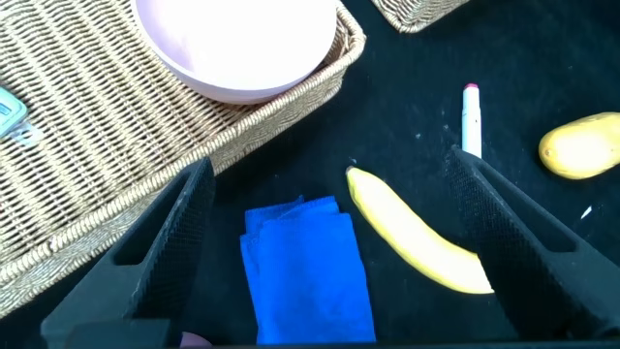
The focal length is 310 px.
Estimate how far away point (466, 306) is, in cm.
28.3
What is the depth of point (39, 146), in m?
0.248
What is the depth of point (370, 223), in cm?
28.4
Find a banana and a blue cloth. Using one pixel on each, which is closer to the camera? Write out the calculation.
Banana: pixel (440, 260), depth ≈ 26.4 cm
Blue cloth: pixel (304, 268), depth ≈ 23.3 cm
Comparison: 23.3 < 26.4
Closer: blue cloth
